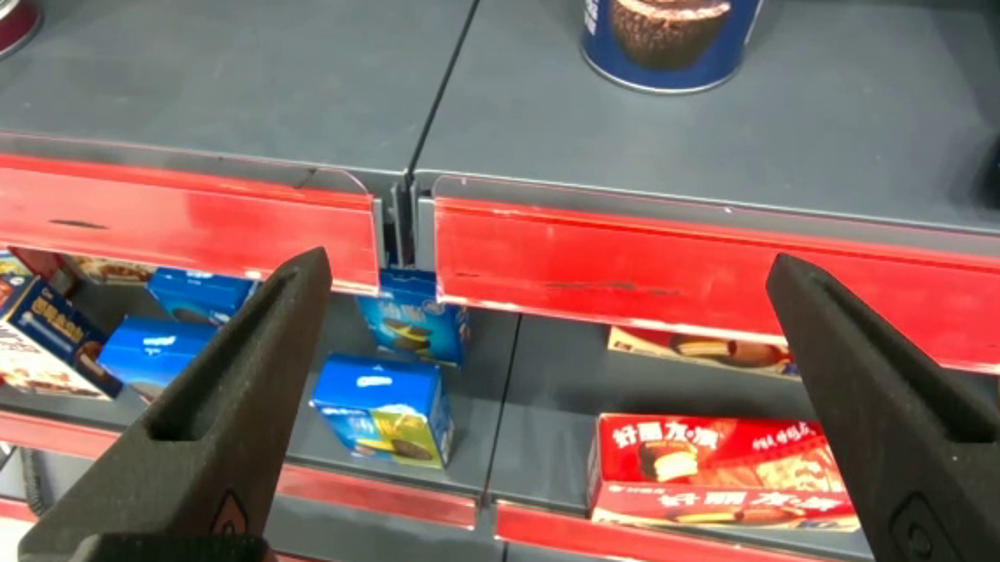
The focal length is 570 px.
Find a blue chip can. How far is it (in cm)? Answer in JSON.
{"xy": [668, 18], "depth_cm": 19.9}
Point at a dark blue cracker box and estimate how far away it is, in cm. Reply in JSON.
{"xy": [380, 400], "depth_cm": 47.8}
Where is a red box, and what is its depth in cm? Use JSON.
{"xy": [692, 471], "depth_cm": 45.0}
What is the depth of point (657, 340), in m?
0.58
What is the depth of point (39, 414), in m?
0.61
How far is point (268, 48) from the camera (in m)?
0.24
